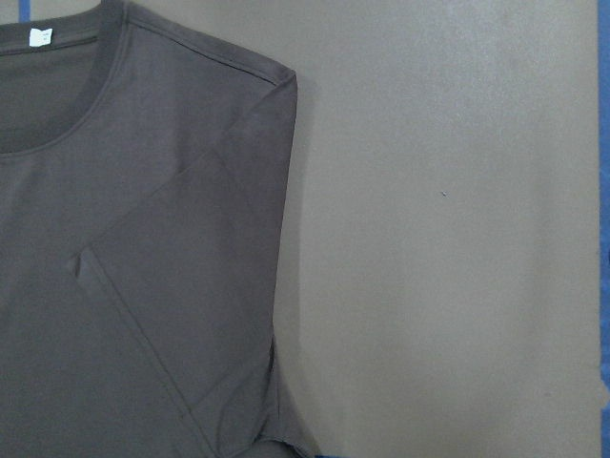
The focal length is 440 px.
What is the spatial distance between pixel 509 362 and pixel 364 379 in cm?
8.8

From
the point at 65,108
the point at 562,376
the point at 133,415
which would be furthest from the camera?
the point at 65,108

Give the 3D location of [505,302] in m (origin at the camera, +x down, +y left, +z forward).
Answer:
(0.046, -0.121, 0.267)

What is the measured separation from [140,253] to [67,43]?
0.552 feet

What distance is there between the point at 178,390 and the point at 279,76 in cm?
22.1

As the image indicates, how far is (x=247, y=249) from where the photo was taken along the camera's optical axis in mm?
296

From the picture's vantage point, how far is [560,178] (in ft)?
0.865

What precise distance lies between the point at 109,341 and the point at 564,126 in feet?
1.076

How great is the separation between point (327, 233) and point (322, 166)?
0.145 feet

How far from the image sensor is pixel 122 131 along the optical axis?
1.040ft

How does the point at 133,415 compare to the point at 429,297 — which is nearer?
the point at 429,297

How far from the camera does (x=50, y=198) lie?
32.5cm

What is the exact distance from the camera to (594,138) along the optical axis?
0.857ft

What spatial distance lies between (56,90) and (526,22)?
1.078 ft

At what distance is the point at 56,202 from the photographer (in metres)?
0.323

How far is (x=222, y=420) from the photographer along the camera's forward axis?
28.8cm

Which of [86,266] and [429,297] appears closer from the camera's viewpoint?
[429,297]

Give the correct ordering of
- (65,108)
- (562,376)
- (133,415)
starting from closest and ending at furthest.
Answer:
(562,376), (133,415), (65,108)

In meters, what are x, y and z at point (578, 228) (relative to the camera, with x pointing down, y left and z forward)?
(0.001, -0.161, 0.261)

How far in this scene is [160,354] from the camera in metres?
0.300

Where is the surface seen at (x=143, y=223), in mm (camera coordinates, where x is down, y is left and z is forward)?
(-3, 114, 309)

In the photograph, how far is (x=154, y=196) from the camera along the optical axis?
1.016 ft

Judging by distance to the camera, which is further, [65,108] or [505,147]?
[65,108]
